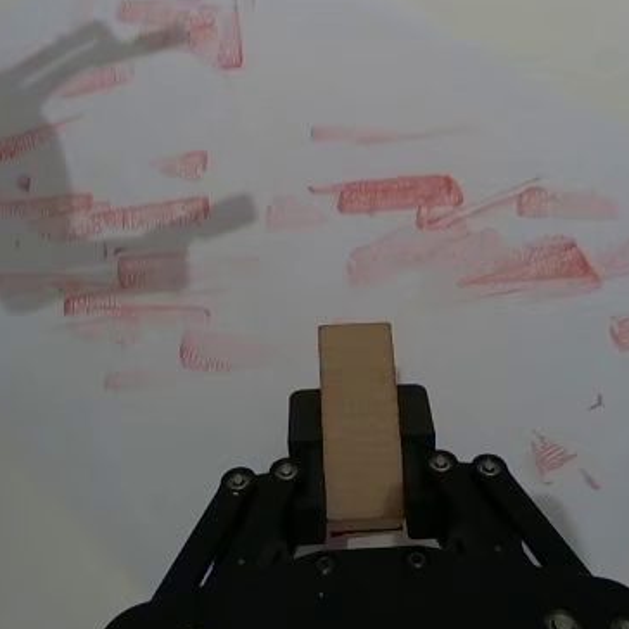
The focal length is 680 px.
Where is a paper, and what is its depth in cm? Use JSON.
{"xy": [109, 232], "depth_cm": 23.3}
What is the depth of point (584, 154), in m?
0.227
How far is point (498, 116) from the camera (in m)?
0.237
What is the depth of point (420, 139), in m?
0.235
